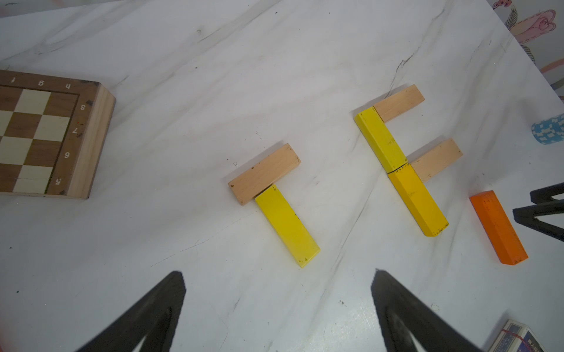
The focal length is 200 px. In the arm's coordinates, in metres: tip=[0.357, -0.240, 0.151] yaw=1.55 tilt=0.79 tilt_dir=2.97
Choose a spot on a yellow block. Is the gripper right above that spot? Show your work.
Yellow block: pixel (283, 218)
Where the gripper would land: (261, 257)
Offset right in the picture ≈ 0.022 m
Offset up in the picture ≈ 0.039 m
Picture right, in the arm's axes = (cos(yaw), sin(yaw)) = (cos(1.55), sin(1.55)) = (0.021, 1.000)
Picture up, in the arm's axes = (-sin(yaw), cos(yaw)) = (-1.000, 0.021)
Move = offset right × picture right + offset up × picture up = 0.022 × (0.021, 1.000) + 0.039 × (-1.000, 0.021) = (-0.039, 0.023) m
New position = tip + move = (0.357, -0.240) + (-0.039, 0.023) = (0.318, -0.217) m
Distance to move = √((-0.039)² + 0.023²) = 0.045 m
Lined up (within 0.02 m)? 0.045 ≥ 0.02, so no
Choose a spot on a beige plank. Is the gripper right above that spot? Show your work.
Beige plank: pixel (257, 179)
Where the gripper would land: (261, 257)
Offset right in the picture ≈ -0.008 m
Offset up in the picture ≈ 0.082 m
Picture right, in the arm's axes = (cos(yaw), sin(yaw)) = (cos(1.55), sin(1.55)) = (0.021, 1.000)
Picture up, in the arm's axes = (-sin(yaw), cos(yaw)) = (-1.000, 0.021)
Move = offset right × picture right + offset up × picture up = -0.008 × (0.021, 1.000) + 0.082 × (-1.000, 0.021) = (-0.082, -0.006) m
New position = tip + move = (0.357, -0.240) + (-0.082, -0.006) = (0.275, -0.246) m
Distance to move = √((-0.082)² + (-0.006)²) = 0.082 m
Lined up (within 0.02 m)? 0.082 ≥ 0.02, so no
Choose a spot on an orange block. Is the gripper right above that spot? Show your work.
Orange block: pixel (512, 254)
Where the gripper would land: (261, 257)
Offset right in the picture ≈ 0.324 m
Offset up in the picture ≈ -0.001 m
Picture right, in the arm's axes = (cos(yaw), sin(yaw)) = (cos(1.55), sin(1.55)) = (0.021, 1.000)
Picture up, in the arm's axes = (-sin(yaw), cos(yaw)) = (-1.000, 0.021)
Move = offset right × picture right + offset up × picture up = 0.324 × (0.021, 1.000) + (-0.001) × (-1.000, 0.021) = (0.008, 0.324) m
New position = tip + move = (0.357, -0.240) + (0.008, 0.324) = (0.365, 0.084) m
Distance to move = √(0.008² + 0.324²) = 0.324 m
Lined up (within 0.02 m)? 0.324 ≥ 0.02, so no
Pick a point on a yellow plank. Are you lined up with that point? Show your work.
Yellow plank: pixel (382, 143)
Where the gripper would land: (261, 257)
Offset right in the picture ≈ 0.161 m
Offset up in the picture ≈ 0.135 m
Picture right, in the arm's axes = (cos(yaw), sin(yaw)) = (cos(1.55), sin(1.55)) = (0.021, 1.000)
Picture up, in the arm's axes = (-sin(yaw), cos(yaw)) = (-1.000, 0.021)
Move = offset right × picture right + offset up × picture up = 0.161 × (0.021, 1.000) + 0.135 × (-1.000, 0.021) = (-0.132, 0.164) m
New position = tip + move = (0.357, -0.240) + (-0.132, 0.164) = (0.225, -0.076) m
Distance to move = √((-0.132)² + 0.164²) = 0.211 m
Lined up (within 0.02 m)? 0.211 ≥ 0.02, so no
